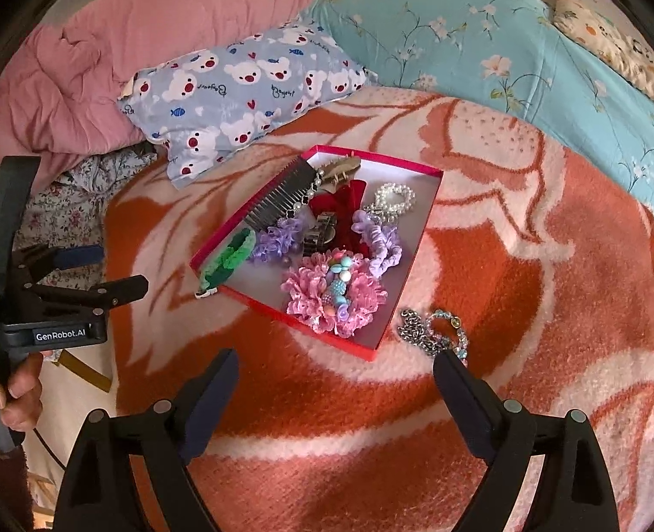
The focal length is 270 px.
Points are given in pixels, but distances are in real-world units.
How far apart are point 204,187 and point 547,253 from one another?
1.794 feet

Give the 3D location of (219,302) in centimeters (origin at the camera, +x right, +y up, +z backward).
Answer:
(-11.1, -3.6, -25.8)

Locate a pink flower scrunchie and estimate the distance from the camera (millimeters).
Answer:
(336, 294), 212 millimeters

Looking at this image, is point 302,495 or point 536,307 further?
point 536,307

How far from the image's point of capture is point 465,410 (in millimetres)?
74

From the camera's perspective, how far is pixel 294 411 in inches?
7.17

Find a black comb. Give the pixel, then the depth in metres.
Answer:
(277, 197), 0.292 metres

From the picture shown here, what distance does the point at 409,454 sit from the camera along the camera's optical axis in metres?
0.155

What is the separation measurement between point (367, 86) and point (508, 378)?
700 mm

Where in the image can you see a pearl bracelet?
(392, 199)

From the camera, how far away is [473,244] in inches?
11.34

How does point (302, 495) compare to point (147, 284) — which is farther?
point (147, 284)

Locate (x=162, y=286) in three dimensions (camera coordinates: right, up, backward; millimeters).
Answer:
(-200, -23, -280)

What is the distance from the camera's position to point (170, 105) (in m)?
0.375

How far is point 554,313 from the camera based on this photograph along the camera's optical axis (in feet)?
0.687

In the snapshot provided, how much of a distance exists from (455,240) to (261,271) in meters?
0.225

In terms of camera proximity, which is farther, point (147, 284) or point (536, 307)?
point (536, 307)

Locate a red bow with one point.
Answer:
[342, 202]

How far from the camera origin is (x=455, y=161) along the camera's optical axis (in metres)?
0.388

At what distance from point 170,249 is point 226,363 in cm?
29.3

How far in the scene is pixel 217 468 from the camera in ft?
0.471
